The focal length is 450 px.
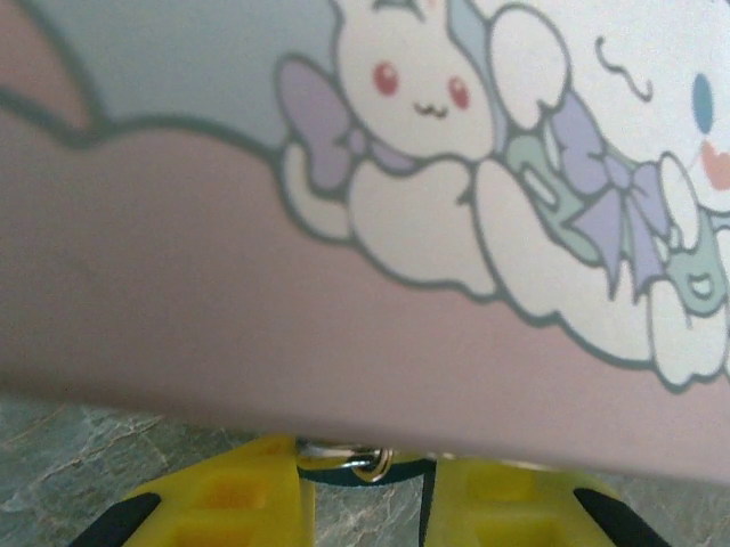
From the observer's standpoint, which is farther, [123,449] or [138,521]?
[123,449]

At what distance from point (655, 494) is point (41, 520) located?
20.7 centimetres

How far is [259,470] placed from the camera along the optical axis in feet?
0.236

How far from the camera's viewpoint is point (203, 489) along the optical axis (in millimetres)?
68

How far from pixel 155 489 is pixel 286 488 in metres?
0.020

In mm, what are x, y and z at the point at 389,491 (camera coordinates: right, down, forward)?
(8, 56, 115)

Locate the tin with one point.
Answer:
(343, 296)

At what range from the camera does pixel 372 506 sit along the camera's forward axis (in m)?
0.112

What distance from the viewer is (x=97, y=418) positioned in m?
0.083

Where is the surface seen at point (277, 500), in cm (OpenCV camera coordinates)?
(-1.2, 3.2, 6.3)

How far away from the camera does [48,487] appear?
78 millimetres

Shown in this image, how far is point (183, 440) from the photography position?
3.56 inches

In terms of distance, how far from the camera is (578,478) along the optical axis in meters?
0.066

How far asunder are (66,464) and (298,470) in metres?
0.044

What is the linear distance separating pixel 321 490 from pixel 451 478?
48 mm

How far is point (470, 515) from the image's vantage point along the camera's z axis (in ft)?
0.190

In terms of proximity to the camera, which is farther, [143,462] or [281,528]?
[143,462]

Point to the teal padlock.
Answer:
(339,471)
